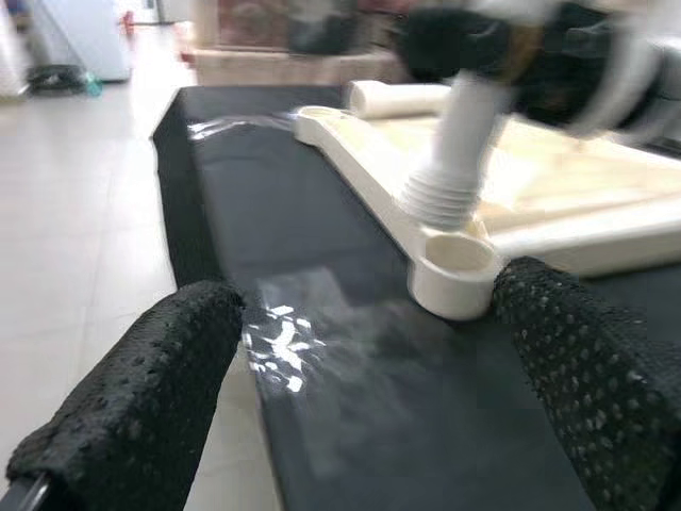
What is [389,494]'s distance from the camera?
0.673 feet

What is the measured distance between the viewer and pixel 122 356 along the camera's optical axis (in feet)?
0.213

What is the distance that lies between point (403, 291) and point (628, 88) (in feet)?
0.625

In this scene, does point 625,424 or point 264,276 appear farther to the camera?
point 264,276

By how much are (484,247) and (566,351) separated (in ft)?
0.756

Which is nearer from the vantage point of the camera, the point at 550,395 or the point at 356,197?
the point at 550,395

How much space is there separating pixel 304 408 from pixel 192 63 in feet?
3.427

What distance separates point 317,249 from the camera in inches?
14.87

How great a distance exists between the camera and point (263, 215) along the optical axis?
1.381 feet

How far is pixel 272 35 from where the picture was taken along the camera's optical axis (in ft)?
3.420

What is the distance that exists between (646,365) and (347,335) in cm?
23.6

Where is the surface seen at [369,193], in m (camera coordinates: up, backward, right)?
(0.060, -0.422, 0.025)

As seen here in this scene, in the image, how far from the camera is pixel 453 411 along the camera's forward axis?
243 millimetres

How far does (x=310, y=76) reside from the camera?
3.599 feet

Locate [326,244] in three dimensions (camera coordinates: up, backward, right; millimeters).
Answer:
(9, -387, -16)

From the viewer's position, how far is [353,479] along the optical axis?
0.211 m

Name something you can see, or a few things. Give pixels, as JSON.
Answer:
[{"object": "socket", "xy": [453, 272]}]

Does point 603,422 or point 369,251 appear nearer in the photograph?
point 603,422
